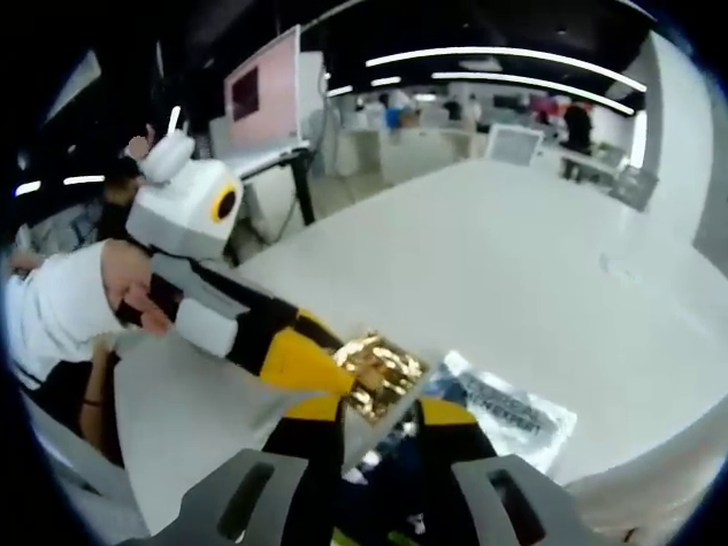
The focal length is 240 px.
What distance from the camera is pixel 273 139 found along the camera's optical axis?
16.35 inches

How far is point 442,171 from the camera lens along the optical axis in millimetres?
627

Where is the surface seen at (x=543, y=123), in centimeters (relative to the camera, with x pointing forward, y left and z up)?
(265.5, -290.0, 256.7)

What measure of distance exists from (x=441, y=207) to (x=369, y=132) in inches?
111.89

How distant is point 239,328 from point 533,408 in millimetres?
191

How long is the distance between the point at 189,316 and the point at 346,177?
11.285 feet

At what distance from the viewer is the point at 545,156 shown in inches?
56.21

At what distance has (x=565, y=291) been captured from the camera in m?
0.20

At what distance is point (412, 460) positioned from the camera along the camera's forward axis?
0.370 ft

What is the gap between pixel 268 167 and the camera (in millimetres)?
356

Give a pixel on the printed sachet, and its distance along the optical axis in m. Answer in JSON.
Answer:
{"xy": [505, 409], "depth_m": 0.125}

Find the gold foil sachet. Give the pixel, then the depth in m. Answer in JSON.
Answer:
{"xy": [377, 371], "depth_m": 0.173}

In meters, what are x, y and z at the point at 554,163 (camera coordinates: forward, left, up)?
(1.422, -1.565, 0.950)

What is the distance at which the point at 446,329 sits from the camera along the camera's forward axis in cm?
19.7

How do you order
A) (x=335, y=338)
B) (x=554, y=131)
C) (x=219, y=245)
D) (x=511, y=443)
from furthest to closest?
(x=554, y=131) → (x=335, y=338) → (x=219, y=245) → (x=511, y=443)

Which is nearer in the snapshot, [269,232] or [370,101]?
[269,232]

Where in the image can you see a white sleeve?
[67, 307]

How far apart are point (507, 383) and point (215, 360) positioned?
10.21 inches

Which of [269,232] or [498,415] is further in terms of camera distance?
[269,232]

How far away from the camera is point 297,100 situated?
33.0 cm
